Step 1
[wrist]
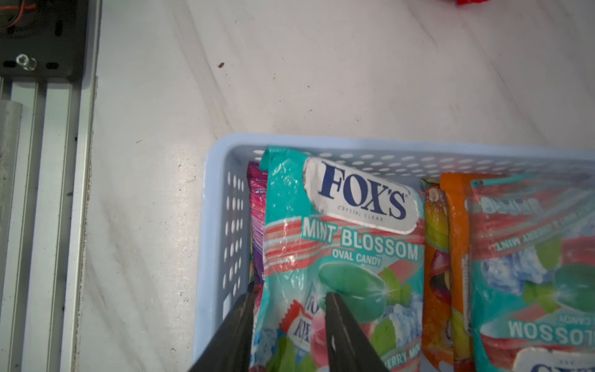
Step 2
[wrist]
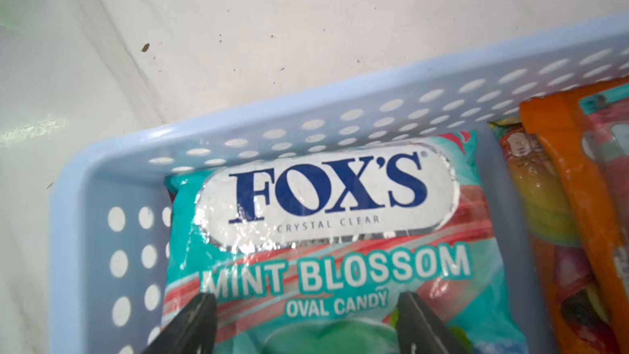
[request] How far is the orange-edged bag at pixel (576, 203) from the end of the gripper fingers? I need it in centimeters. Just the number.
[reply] 11.9
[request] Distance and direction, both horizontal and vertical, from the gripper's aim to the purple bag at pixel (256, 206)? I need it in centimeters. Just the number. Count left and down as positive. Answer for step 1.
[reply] 2.4, -1.0
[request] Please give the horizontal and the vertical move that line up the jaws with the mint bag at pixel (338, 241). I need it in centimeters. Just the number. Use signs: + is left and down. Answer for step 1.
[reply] -2.9, -0.2
